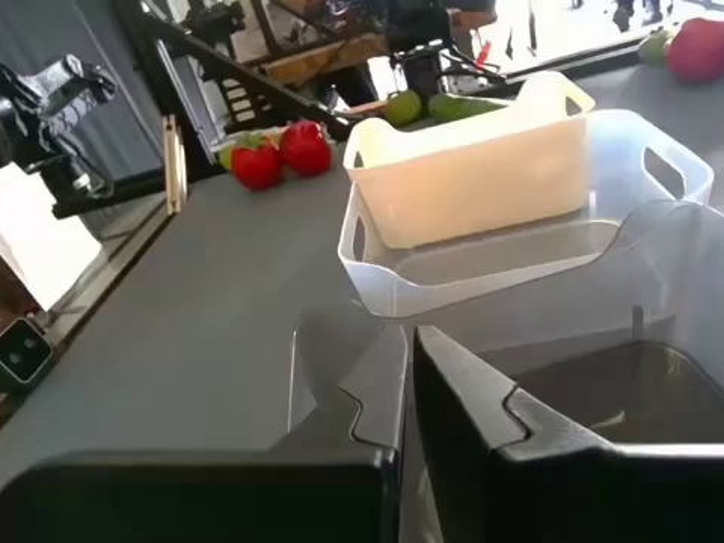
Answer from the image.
**Which is closer to the camera if you compare point (9, 435) and point (548, 80)?
[a] point (548, 80) [b] point (9, 435)**
[b]

**quick check: point (572, 184) or point (564, 364) closer to cam?
[a] point (572, 184) [b] point (564, 364)**
[b]

**How far does the camera sit from point (216, 383)?
[a] 50 cm [b] 17 cm [c] 24 cm [d] 35 cm**
[d]

**what is distance between point (216, 383) and point (109, 414)
[a] 5 cm [b] 15 cm [c] 8 cm**
[c]

